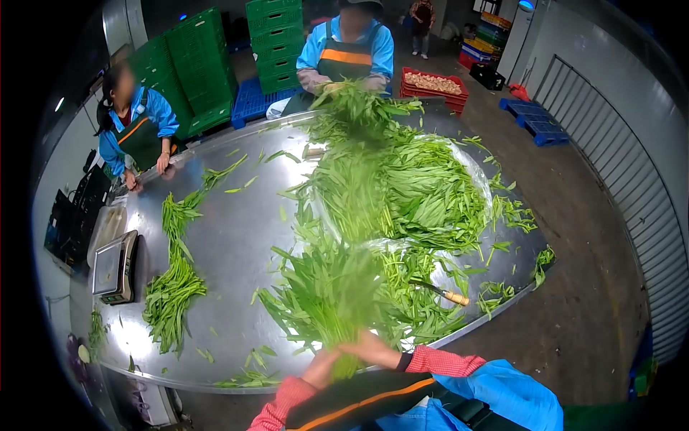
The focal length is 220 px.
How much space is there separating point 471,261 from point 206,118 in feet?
9.362

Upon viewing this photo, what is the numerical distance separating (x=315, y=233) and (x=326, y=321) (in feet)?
1.013

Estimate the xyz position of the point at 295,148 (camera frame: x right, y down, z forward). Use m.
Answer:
(-0.314, -0.280, 0.881)

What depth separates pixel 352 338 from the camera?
0.426 metres

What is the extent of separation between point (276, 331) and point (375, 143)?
70.6cm

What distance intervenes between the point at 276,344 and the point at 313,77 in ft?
3.438

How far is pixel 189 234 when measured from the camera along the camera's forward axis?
0.662 meters

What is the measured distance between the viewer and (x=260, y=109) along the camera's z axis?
2.060m

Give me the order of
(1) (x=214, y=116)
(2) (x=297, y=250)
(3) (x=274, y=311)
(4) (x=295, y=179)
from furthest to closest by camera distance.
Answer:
(1) (x=214, y=116) > (4) (x=295, y=179) > (2) (x=297, y=250) > (3) (x=274, y=311)

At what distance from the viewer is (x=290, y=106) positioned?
0.956m

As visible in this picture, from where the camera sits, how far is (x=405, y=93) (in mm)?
1594

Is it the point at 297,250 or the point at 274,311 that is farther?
the point at 297,250

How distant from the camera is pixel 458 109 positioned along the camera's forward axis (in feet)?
5.494

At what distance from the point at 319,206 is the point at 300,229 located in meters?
0.101

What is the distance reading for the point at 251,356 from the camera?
48.2 cm

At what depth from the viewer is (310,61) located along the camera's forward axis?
826 mm

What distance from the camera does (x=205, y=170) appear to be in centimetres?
81.8

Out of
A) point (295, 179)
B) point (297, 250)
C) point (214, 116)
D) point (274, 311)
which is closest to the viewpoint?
point (274, 311)

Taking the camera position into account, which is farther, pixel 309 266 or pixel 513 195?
pixel 513 195

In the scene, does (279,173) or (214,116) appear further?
(214,116)

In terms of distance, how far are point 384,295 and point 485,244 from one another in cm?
40.5

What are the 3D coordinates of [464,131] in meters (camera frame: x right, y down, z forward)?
(0.496, -0.430, 1.010)

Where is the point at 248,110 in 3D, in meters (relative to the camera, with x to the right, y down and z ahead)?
(-1.364, -1.175, 2.024)
